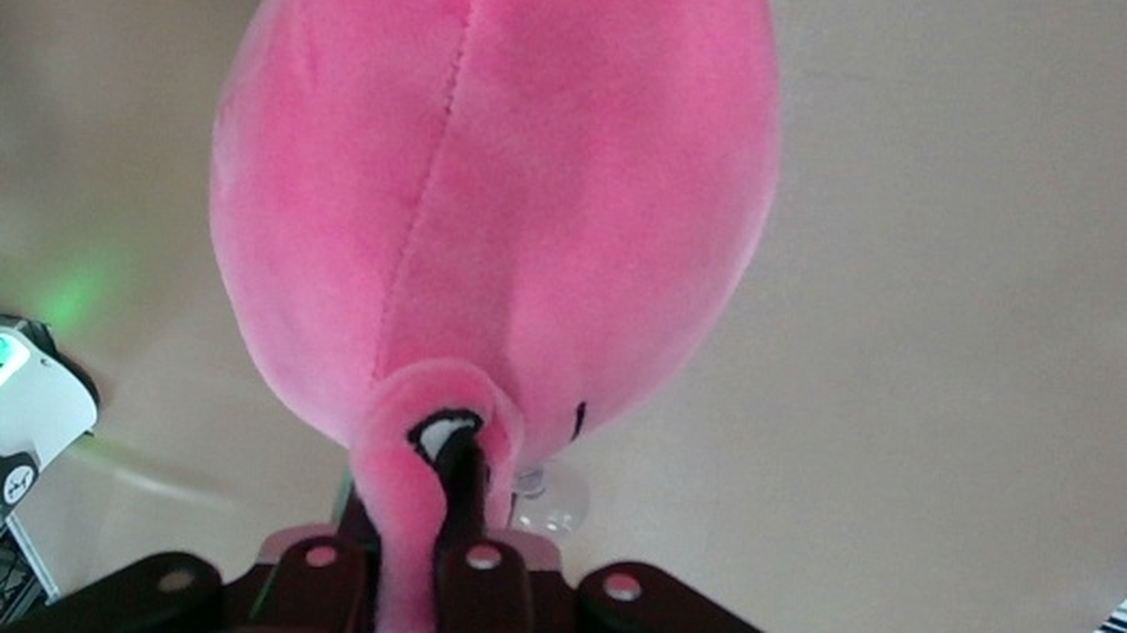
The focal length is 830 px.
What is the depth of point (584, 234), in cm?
17.9
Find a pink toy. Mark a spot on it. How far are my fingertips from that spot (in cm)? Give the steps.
Where the fingertips would meet: at (422, 532), depth ~ 16.4 cm
Pink toy: at (495, 146), depth ~ 17.2 cm
Ahead = object depth - fingertip depth = 17.2 - 16.4 = 0.8 cm
Right of the fingertips ~ 1.5 cm
Down from the fingertips ~ -7.7 cm
Straight-line distance = sqrt(ahead**2 + right**2 + down**2) = sqrt(0.8**2 + 1.5**2 + (-7.7)**2) = 7.9 cm
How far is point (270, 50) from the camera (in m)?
0.19
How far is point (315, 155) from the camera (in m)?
0.18
